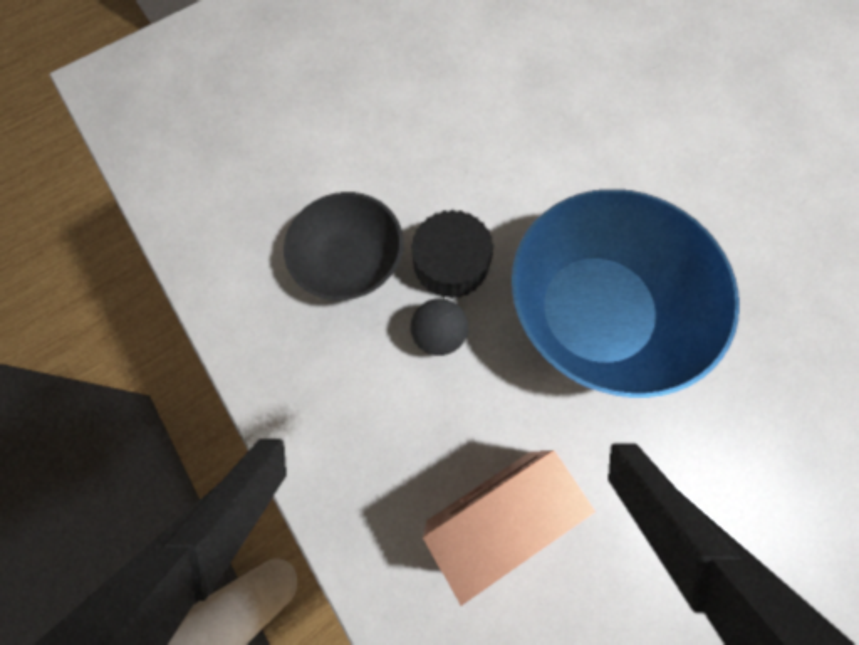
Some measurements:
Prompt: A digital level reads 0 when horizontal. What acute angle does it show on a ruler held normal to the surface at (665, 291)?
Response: around 39 degrees

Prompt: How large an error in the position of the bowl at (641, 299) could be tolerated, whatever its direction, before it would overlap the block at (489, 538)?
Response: around 4.2 cm

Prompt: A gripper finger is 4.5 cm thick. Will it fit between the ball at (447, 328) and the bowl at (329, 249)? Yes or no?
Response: no

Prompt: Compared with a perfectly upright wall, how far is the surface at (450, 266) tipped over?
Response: around 90 degrees

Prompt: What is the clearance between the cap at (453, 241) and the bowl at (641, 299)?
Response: around 2.1 cm

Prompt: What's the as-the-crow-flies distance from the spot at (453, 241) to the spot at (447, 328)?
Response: around 6.6 cm

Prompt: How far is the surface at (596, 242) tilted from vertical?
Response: around 38 degrees

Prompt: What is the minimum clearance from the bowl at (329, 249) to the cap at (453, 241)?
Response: around 0.5 cm

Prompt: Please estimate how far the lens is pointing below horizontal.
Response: around 73 degrees

